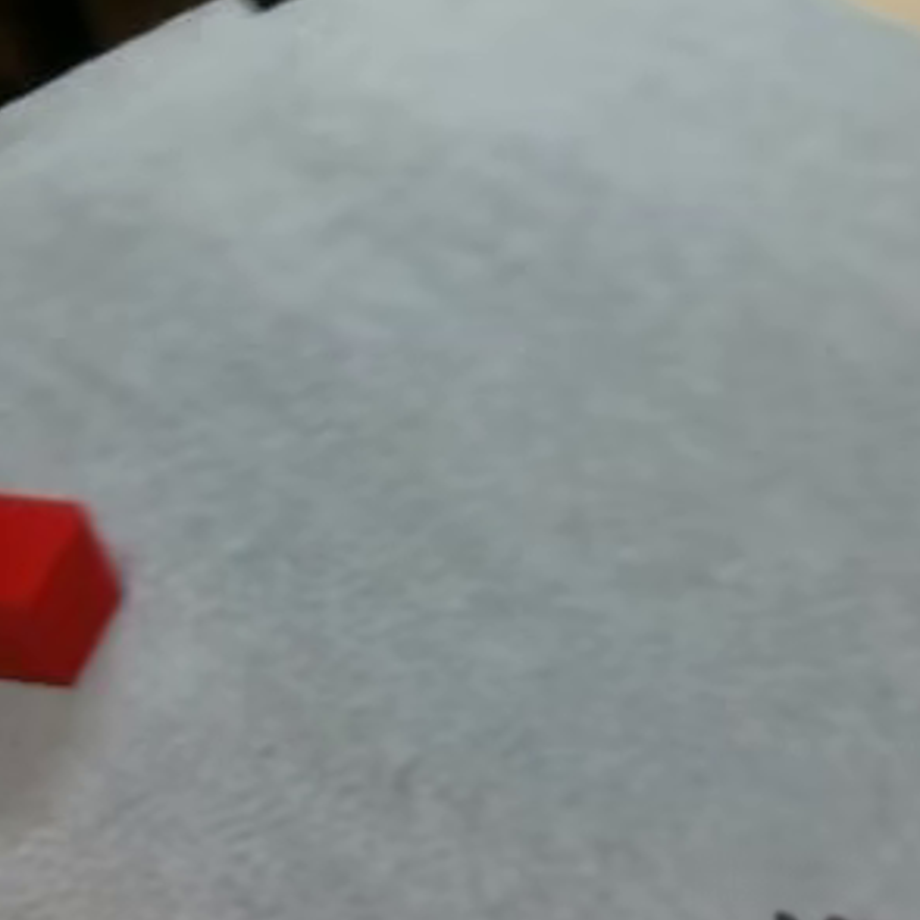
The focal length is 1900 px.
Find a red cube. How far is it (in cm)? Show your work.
Pixel: (14, 583)
Opposite edges: (0, 680), (22, 497)
Span in the image = √((22 - 0)² + (680 - 497)²) = 184 px
True span ≈ 5.3 cm
Depth = focal length · true span / span in the image = 1900 · 5.3 / 184 = 54.7 cm
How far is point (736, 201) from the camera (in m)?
0.69
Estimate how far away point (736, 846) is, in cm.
50.4
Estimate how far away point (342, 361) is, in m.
0.65
